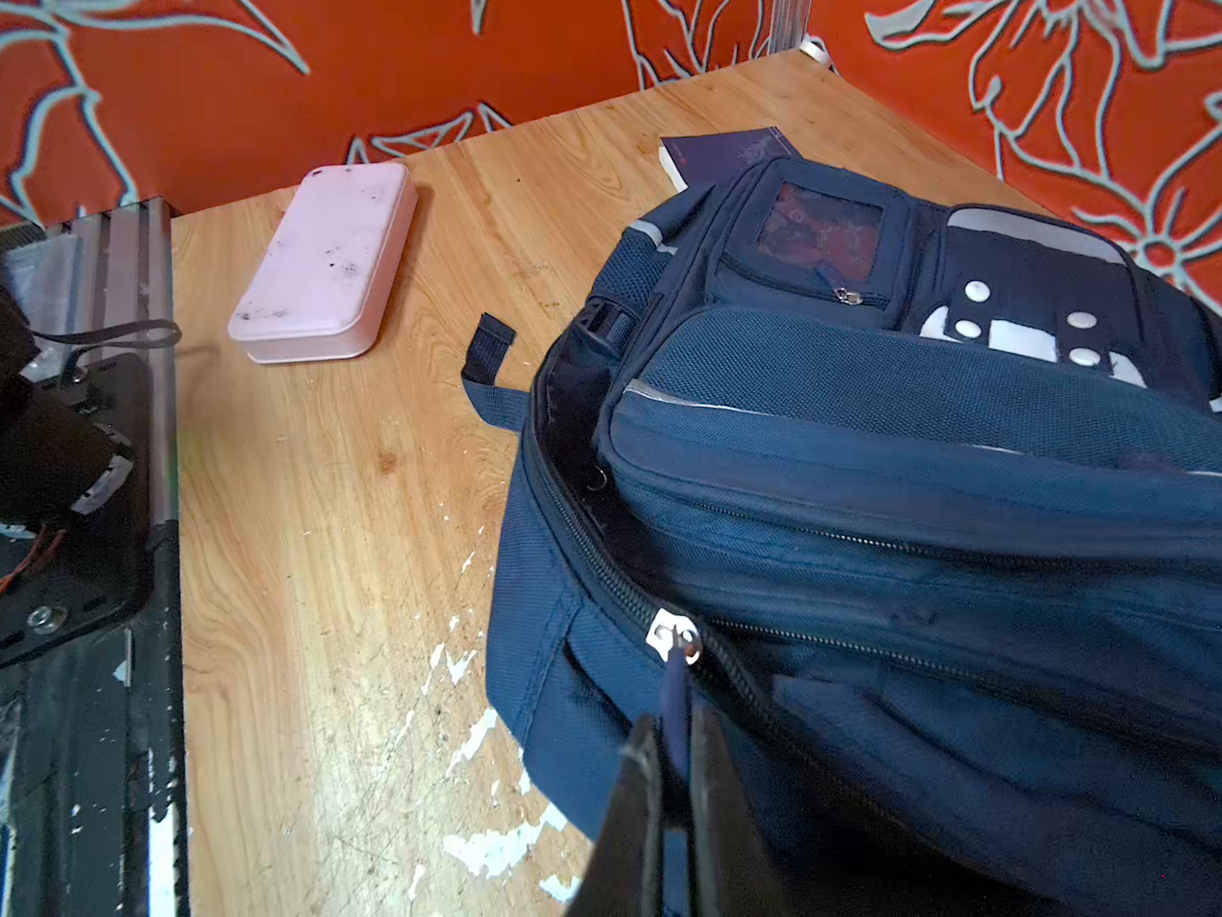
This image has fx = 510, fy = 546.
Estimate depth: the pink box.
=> Approx. 38.5cm.
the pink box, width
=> Approx. 10.7cm.
